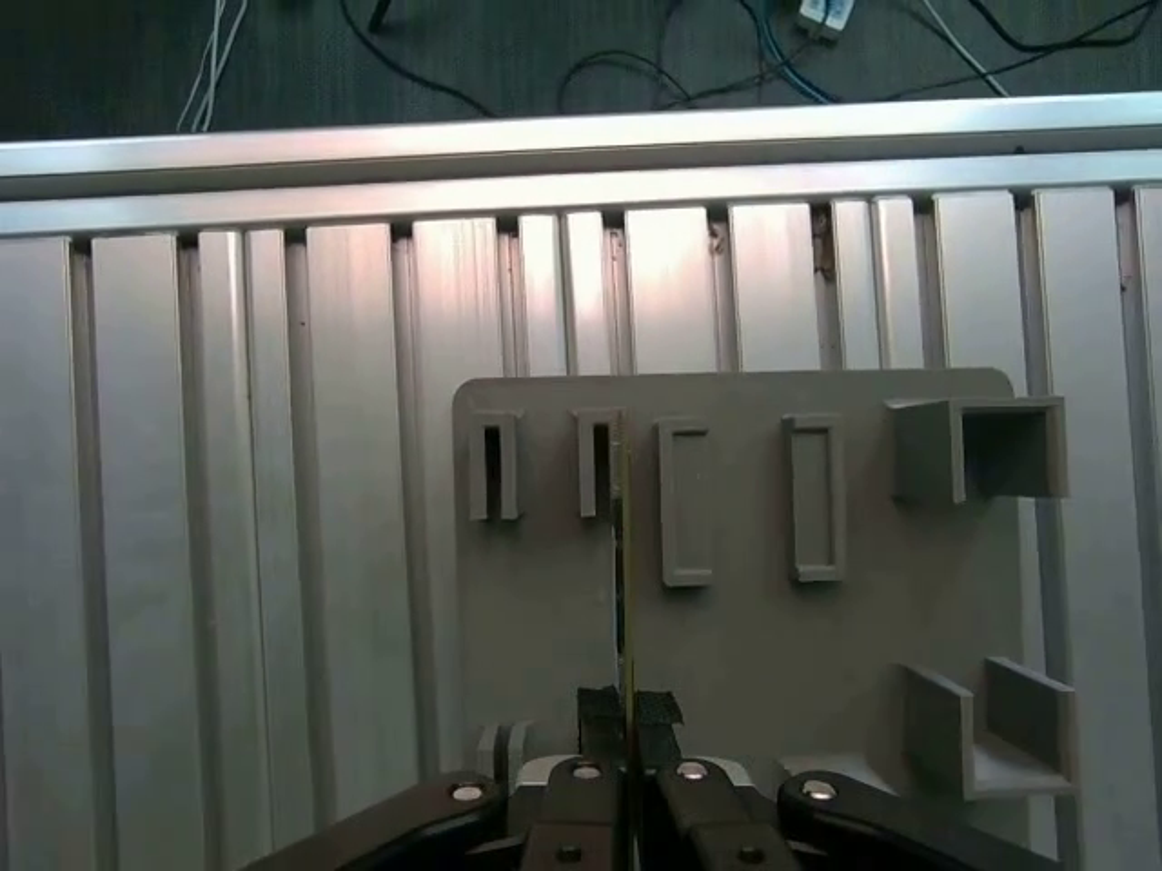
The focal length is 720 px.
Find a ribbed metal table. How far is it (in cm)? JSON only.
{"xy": [235, 545], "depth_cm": 26.4}
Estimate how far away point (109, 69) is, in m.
1.115
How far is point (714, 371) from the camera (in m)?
0.268
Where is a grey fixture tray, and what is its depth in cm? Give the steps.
Location: (728, 616)
Edge pixels: (460, 596), (1019, 585)
Size in pixels = √((1019 - 460)² + (596 - 585)²) = 559 px
Physical size ≈ 20.5 cm
Depth = focal length × physical size / size in pixels = 720 × 20.5 / 559 = 26.4 cm
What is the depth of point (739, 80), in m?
1.125
